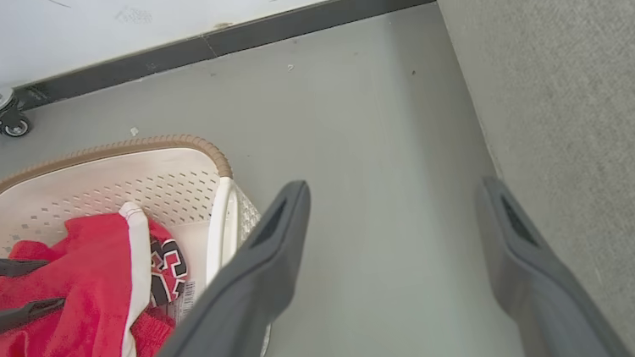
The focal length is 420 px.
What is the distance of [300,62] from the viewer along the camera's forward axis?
0.613 metres

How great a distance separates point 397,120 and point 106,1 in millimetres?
414

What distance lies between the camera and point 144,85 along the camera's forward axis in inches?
27.09

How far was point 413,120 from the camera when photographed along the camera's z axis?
50.8cm

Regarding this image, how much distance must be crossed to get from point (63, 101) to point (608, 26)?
78.1cm

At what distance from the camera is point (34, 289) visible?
0.386 metres

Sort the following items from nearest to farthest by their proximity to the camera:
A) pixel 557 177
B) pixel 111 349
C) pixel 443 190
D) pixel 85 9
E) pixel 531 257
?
pixel 531 257, pixel 557 177, pixel 111 349, pixel 443 190, pixel 85 9

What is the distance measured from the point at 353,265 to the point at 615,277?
310mm

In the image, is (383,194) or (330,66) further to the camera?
(330,66)

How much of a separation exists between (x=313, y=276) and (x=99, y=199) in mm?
240

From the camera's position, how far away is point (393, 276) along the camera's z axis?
0.429 m

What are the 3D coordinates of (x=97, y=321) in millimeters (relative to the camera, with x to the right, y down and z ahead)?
(-177, 116, 362)

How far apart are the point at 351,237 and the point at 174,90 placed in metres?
0.376

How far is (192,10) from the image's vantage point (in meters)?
0.597

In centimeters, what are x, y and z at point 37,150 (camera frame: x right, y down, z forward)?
(-42.4, -4.4, 68.7)

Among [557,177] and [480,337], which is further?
[480,337]

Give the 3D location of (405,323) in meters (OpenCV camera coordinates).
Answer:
(0.087, 0.142, 0.404)

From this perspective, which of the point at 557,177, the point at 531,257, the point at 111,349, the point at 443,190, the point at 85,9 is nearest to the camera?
the point at 531,257

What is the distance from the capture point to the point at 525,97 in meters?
0.206

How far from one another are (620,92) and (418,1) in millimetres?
509

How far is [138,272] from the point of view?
39.9cm

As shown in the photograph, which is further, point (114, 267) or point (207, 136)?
point (207, 136)

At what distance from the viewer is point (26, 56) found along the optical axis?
2.135ft
